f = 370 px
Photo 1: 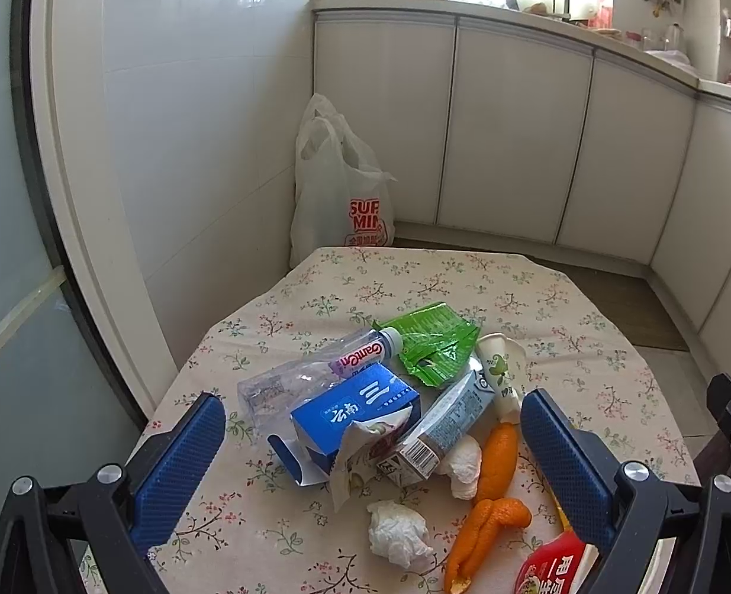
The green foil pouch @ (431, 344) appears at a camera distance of 41 cm.
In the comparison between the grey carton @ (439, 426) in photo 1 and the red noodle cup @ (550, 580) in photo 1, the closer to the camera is the red noodle cup.
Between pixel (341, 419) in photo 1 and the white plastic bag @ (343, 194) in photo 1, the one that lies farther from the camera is the white plastic bag @ (343, 194) in photo 1.
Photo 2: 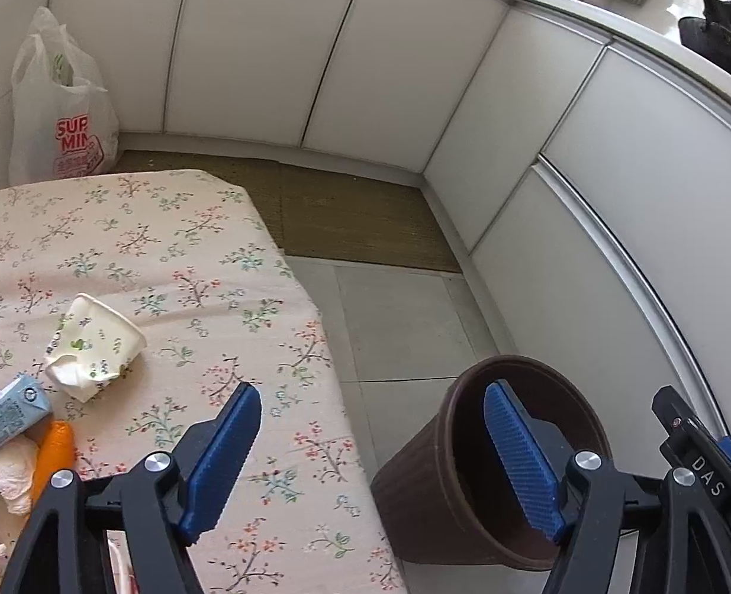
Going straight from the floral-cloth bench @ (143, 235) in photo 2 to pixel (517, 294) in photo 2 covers 70 cm.
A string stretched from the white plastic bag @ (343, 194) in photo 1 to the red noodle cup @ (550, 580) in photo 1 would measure 88 cm.
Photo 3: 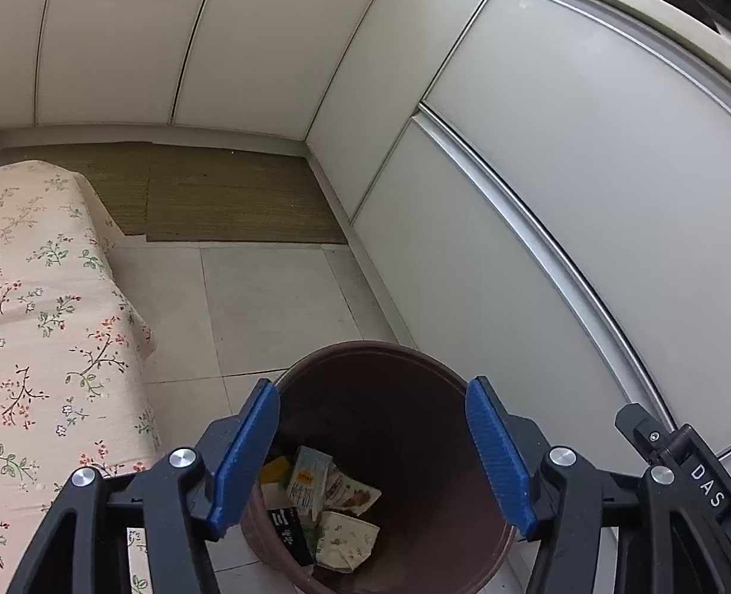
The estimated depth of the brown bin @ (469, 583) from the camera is 22 cm.
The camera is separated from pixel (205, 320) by 61 cm.
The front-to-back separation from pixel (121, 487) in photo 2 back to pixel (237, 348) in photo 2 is 28 cm.
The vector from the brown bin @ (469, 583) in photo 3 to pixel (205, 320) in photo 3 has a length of 57 cm.
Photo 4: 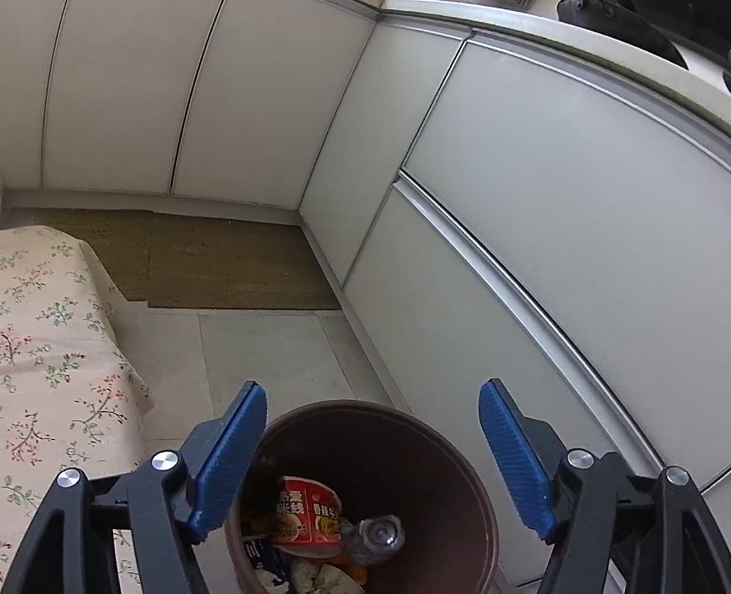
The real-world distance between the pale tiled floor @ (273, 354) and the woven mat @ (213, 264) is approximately 31 cm.
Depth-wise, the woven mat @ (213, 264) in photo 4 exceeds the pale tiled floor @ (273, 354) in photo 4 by 14 cm.
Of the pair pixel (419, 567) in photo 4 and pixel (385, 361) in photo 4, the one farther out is pixel (385, 361) in photo 4.
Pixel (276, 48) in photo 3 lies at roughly 74 cm from the camera.
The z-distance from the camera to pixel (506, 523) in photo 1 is 23 cm.
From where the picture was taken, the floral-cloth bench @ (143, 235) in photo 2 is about 38 cm away.
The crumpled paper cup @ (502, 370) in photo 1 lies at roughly 33 cm from the camera.
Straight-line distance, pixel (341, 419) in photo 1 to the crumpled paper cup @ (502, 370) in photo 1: 16 cm.
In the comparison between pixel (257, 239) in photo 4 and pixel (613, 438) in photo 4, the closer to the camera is pixel (613, 438) in photo 4.
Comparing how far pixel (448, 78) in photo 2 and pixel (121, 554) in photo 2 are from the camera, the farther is pixel (448, 78) in photo 2.
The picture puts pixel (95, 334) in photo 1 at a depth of 26 cm.
